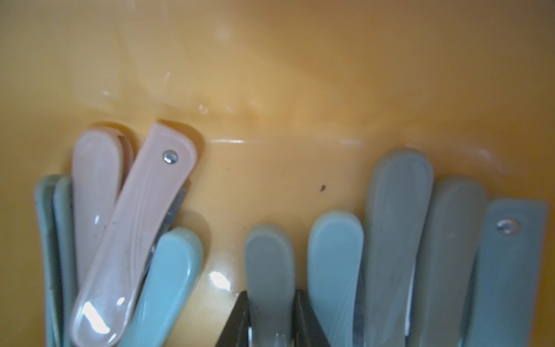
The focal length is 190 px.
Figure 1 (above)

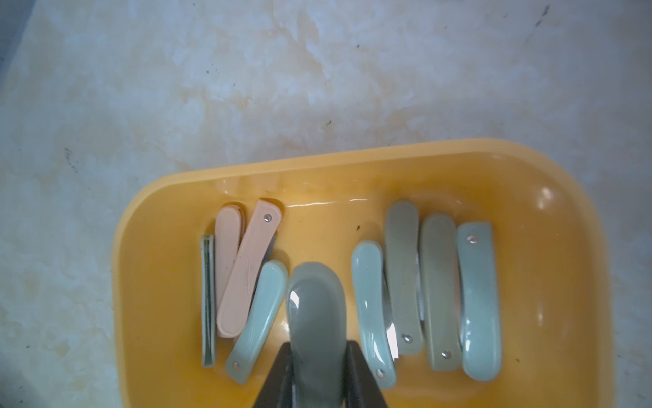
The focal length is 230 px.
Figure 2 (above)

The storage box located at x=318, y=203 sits 174 millimetres from the camera.
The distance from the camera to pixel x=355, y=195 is 167 millimetres.
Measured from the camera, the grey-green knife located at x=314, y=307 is 90 millimetres away.
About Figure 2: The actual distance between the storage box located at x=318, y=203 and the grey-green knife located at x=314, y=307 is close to 94 millimetres.
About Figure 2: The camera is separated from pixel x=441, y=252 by 150 millimetres.
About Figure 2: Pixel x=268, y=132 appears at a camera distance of 185 millimetres.
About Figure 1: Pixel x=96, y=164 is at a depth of 85 millimetres.
